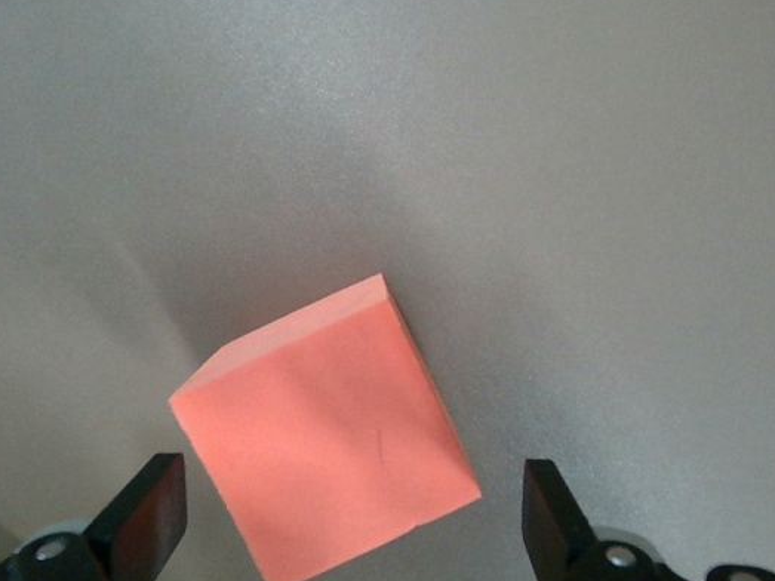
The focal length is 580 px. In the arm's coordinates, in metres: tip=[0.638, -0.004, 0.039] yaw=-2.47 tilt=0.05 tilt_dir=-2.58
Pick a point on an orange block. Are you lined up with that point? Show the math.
Orange block: pixel (328, 427)
Where the gripper would land: (355, 487)
Error right in the image ≈ -0.006 m
Error up in the image ≈ 0.026 m
Image right, in the arm's axes = (cos(yaw), sin(yaw)) = (cos(-2.47), sin(-2.47)) = (-0.783, -0.622)
Image up, in the arm's axes = (-sin(yaw), cos(yaw)) = (0.622, -0.783)
Move = error right × image right + error up × image up = -0.006 × (-0.783, -0.622) + 0.026 × (0.622, -0.783) = (0.021, -0.017) m
New position = tip + move = (0.638, -0.004) + (0.021, -0.017) = (0.659, -0.021) m
Distance to move = √(0.021² + (-0.017)²) = 0.027 m
Lined up (within 0.02 m)? 0.027 ≥ 0.02, so no
